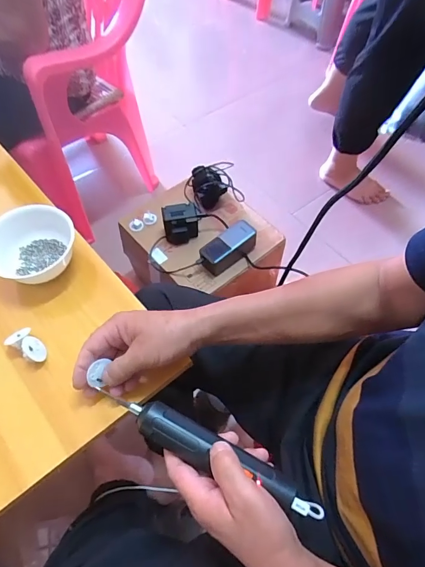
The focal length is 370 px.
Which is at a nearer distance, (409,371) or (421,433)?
(421,433)

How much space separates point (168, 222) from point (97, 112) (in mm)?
388

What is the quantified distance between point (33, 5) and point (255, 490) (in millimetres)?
916

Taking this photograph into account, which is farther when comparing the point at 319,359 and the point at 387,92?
the point at 387,92

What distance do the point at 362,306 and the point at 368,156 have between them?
3.108 feet

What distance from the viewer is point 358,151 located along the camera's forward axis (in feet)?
3.854

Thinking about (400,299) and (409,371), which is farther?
(400,299)

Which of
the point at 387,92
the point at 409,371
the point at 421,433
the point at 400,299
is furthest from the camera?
the point at 387,92

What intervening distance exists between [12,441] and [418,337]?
42.9 cm

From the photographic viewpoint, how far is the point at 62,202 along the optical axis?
1054 millimetres

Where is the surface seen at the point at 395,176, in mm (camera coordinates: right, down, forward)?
(607, -340, 1268)

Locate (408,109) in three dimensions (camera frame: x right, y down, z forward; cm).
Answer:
(43.8, -38.0, 87.3)

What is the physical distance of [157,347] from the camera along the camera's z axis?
0.369m

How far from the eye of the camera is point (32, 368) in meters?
0.438

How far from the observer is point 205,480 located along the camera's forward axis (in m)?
0.317

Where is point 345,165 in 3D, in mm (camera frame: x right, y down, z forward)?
(420, -359, 1211)

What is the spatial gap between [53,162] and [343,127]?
31.07 inches

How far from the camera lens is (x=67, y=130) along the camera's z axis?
3.011ft

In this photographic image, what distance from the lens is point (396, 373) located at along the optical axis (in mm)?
336

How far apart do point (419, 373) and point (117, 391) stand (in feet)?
0.969

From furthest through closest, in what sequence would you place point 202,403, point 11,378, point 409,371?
point 202,403, point 11,378, point 409,371

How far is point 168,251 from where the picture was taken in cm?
86.9

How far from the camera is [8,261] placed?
1.696ft
